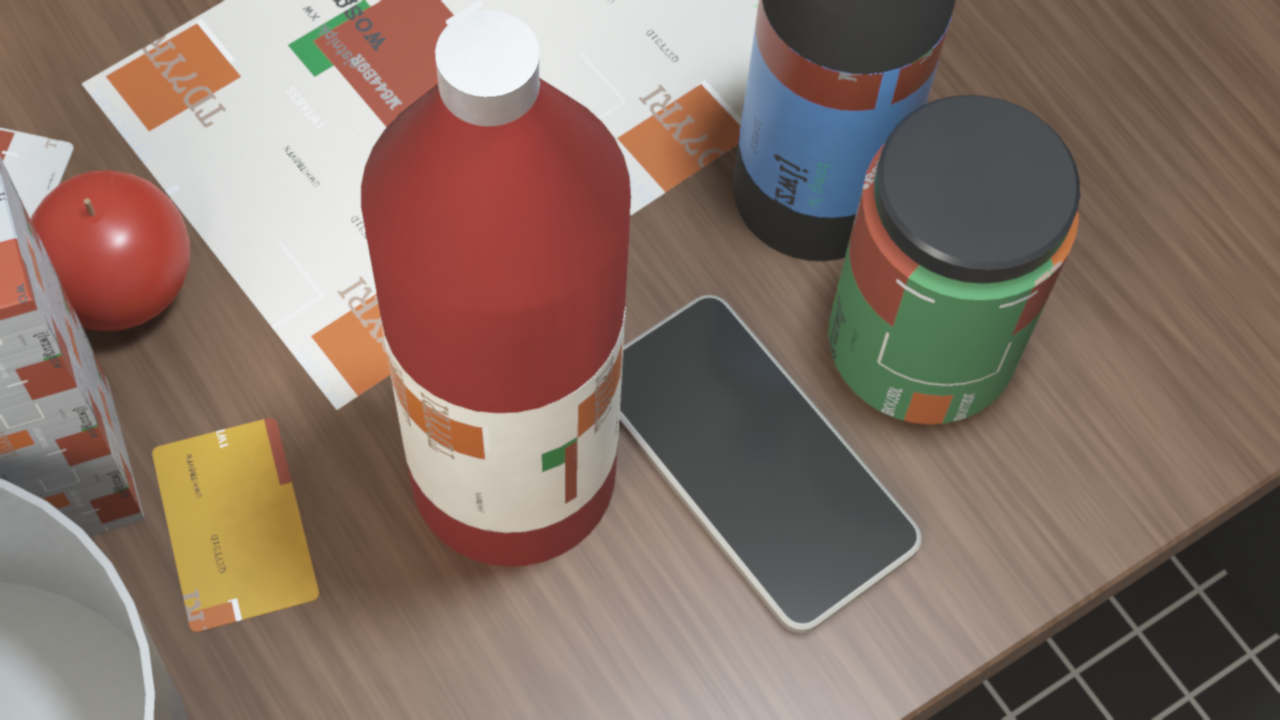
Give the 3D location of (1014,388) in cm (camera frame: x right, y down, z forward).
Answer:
(16.5, 1.3, 89.2)

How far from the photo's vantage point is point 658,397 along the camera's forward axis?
0.875 meters

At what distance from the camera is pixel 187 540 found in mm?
847

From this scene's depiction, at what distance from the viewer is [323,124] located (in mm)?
939

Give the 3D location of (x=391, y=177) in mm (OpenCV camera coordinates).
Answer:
(-78, -57, 635)

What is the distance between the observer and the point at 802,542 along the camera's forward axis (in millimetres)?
848

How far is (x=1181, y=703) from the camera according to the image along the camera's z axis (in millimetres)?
1460

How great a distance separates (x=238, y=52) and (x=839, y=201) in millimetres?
299

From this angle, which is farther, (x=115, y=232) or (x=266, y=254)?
(x=266, y=254)

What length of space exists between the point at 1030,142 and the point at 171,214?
1.181 ft

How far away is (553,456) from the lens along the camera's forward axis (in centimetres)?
75.3

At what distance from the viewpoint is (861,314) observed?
0.829 metres

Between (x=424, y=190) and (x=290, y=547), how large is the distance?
0.895 ft

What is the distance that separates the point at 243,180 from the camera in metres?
0.925

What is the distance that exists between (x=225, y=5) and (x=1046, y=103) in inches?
15.48

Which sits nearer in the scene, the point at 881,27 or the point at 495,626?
the point at 881,27
